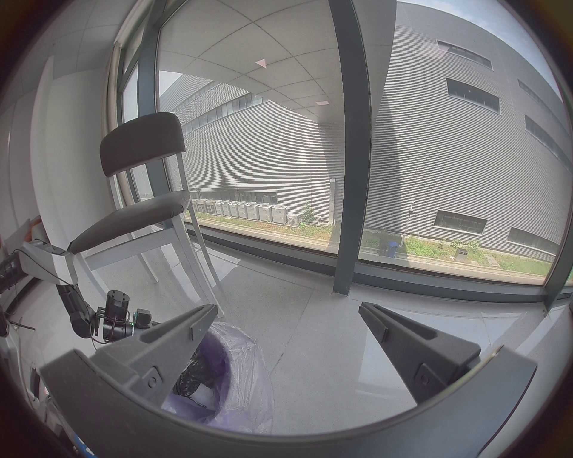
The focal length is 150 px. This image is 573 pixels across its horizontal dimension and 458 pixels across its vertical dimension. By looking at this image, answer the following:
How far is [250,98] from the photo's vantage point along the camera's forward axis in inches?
21.21

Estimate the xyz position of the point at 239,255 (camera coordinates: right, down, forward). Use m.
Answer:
(-0.269, 0.149, 0.877)

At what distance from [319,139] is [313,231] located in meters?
0.385

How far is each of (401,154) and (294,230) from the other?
54.1 cm

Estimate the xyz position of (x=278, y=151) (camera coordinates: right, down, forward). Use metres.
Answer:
(-0.032, -0.326, 0.601)

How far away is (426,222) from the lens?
0.446 metres

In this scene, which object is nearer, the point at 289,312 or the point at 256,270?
the point at 289,312

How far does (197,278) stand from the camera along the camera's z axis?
0.416m

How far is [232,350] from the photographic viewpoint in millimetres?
221

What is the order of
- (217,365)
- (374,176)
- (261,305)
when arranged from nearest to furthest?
(217,365), (374,176), (261,305)

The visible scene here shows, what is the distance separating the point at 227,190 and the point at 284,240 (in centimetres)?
43.0

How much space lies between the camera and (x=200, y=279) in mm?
422

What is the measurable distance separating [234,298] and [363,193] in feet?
2.016

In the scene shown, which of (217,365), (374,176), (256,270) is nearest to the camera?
(217,365)

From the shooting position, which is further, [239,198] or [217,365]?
[239,198]

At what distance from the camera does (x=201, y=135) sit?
0.748 meters

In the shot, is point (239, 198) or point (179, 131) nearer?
point (179, 131)

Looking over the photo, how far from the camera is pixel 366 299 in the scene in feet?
1.775

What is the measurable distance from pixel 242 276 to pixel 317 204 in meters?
0.486

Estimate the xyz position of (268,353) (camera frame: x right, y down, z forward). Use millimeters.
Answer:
(-54, 381, 397)

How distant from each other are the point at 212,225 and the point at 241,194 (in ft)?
1.383

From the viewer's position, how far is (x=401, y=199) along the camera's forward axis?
18.23 inches

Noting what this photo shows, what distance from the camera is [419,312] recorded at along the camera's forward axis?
421 millimetres
